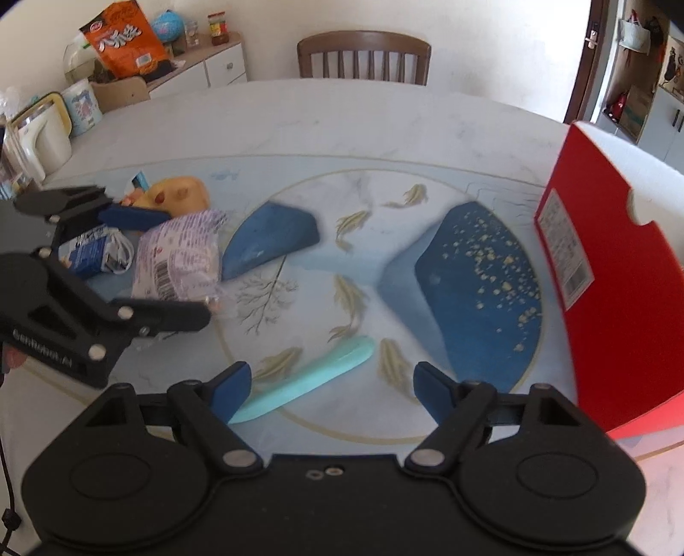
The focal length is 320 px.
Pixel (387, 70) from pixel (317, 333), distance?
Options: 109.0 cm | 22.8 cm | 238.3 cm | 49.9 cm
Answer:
109.0 cm
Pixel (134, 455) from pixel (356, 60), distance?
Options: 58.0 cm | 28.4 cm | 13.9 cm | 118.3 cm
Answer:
118.3 cm
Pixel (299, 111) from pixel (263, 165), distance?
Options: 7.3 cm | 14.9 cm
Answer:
14.9 cm
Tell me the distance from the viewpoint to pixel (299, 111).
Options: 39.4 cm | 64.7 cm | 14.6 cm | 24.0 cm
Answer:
39.4 cm
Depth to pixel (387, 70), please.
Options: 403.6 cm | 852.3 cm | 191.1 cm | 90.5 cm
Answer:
90.5 cm
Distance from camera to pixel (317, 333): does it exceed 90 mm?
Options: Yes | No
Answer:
Yes
